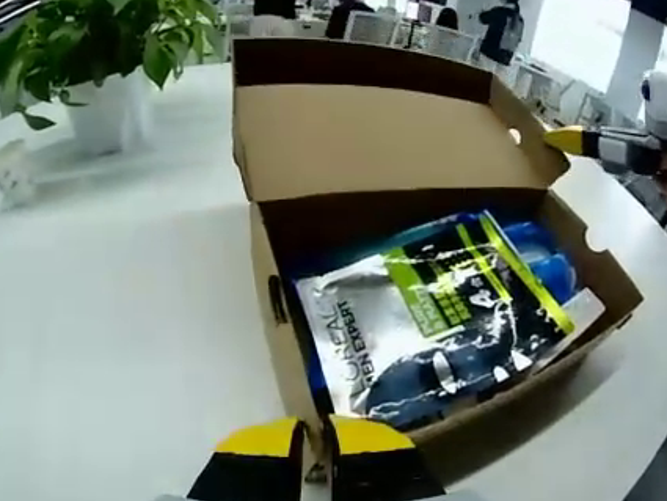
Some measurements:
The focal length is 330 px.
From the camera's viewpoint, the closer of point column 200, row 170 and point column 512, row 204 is point column 512, row 204.
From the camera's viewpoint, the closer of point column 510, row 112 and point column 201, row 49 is point column 510, row 112.
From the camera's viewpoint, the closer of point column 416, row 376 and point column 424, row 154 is point column 416, row 376.
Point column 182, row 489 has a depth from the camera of 147 mm.
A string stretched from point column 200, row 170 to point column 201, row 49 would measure 235 mm.
